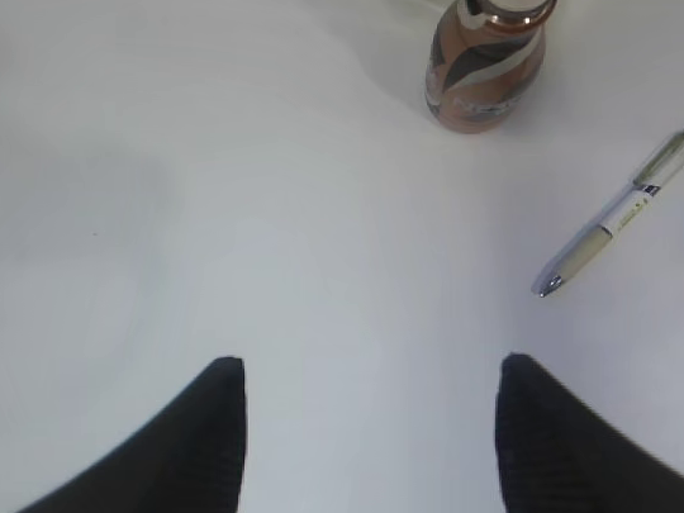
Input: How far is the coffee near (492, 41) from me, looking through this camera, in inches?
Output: 10.4
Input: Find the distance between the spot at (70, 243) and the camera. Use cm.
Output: 39.7
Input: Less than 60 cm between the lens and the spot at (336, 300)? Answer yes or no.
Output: Yes.
